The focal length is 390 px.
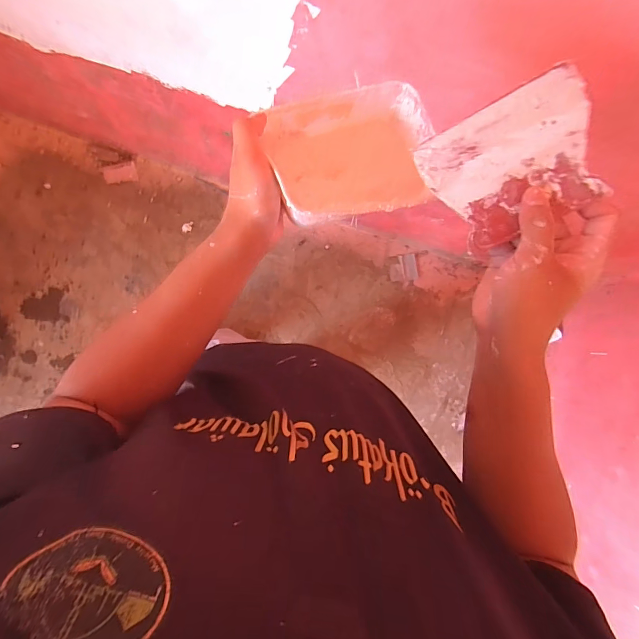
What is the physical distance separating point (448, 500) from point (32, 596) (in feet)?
0.91

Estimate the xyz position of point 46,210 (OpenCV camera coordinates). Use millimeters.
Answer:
(-1014, -406, 1433)

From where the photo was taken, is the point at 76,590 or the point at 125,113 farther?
the point at 125,113

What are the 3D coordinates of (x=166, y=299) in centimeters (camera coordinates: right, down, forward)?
(-14.1, -1.8, 35.8)

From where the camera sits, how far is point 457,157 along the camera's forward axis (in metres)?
0.32

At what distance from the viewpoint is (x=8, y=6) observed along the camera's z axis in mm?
820

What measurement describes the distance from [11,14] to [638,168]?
1.79m

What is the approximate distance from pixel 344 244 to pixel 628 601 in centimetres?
137.6

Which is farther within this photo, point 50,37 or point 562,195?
point 50,37

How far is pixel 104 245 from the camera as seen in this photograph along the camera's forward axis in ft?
4.74

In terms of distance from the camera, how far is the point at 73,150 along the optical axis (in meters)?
1.43

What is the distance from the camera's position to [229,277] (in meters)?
0.37

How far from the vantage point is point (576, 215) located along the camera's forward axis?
31.2 centimetres

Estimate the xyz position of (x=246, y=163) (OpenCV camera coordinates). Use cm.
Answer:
(-6.3, -13.5, 33.5)

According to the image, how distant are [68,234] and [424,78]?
1361mm

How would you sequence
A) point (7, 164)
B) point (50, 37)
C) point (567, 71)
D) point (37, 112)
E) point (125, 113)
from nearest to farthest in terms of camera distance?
point (567, 71) → point (50, 37) → point (125, 113) → point (37, 112) → point (7, 164)

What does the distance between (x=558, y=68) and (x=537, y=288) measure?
0.17 metres

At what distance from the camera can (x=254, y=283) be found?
1508 mm

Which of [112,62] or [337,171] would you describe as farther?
[112,62]

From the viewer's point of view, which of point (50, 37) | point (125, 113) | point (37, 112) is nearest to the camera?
point (50, 37)

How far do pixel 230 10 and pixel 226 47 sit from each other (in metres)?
0.09

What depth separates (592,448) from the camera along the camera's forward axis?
4.087ft

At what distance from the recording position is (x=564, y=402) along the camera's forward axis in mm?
1396
